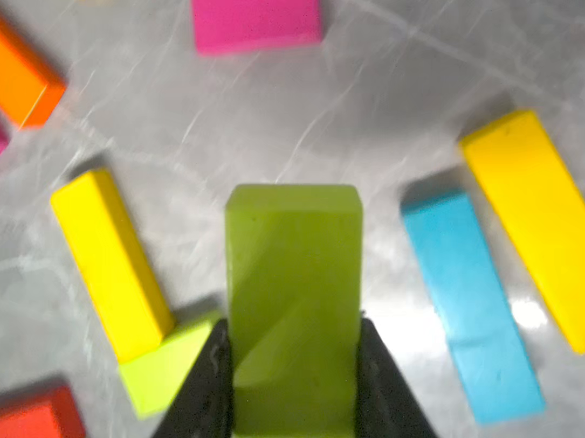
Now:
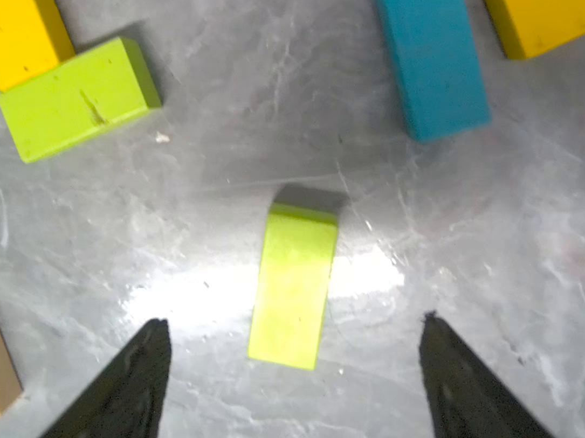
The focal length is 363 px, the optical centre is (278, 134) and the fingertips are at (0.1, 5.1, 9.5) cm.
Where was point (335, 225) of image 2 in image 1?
out of view
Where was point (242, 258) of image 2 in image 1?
out of view
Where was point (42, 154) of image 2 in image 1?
[151, 410]
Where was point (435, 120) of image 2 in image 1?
[491, 408]
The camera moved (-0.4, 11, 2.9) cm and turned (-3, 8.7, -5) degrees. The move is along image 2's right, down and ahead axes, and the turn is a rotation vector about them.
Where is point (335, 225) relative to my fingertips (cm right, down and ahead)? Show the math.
In image 1: out of view, so can't triangulate
Estimated depth: about 15.0 cm
Right of the camera: about 2.4 cm
Down from the camera: about 3.5 cm
From the fingertips = (right, down, depth) - fingertips = (2.4, 3.5, 15.0) - (0.1, 5.1, 9.5) = (2.3, -1.6, 5.5) cm
If I closed now, would that point be between the fingertips? no
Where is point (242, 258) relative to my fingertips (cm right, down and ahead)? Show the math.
In image 1: out of view, so can't triangulate
Estimated depth: about 16.7 cm
Right of the camera: about -1.6 cm
Down from the camera: about 5.3 cm
From the fingertips = (right, down, depth) - fingertips = (-1.6, 5.3, 16.7) - (0.1, 5.1, 9.5) = (-1.7, 0.2, 7.2) cm
If I closed now, would that point be between the fingertips? no
